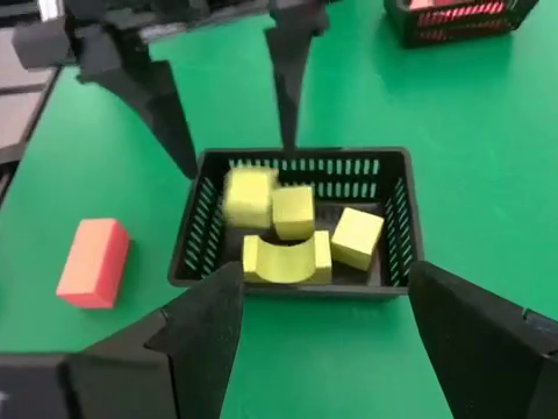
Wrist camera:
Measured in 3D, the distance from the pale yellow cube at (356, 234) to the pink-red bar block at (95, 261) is 18 centimetres.
